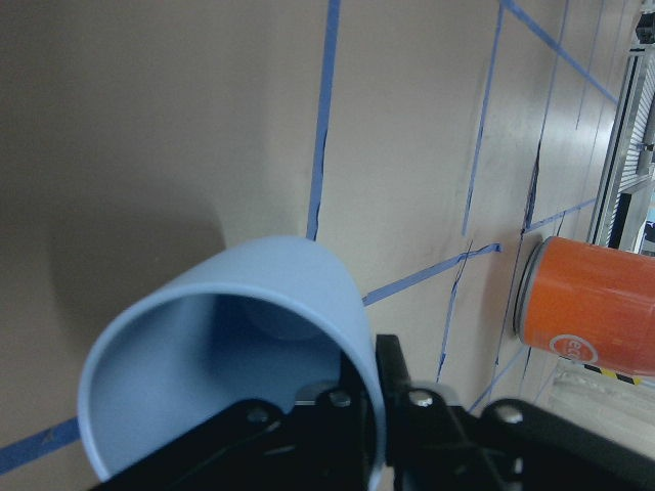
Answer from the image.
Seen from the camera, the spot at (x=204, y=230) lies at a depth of 204 millimetres.
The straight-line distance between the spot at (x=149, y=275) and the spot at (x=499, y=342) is 610 millimetres.
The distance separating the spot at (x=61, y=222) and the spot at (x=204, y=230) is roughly 59 millimetres.
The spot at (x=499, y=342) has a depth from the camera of 695 millimetres.
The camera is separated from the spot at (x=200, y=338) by 192 millimetres.
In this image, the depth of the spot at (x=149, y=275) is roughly 188 millimetres.
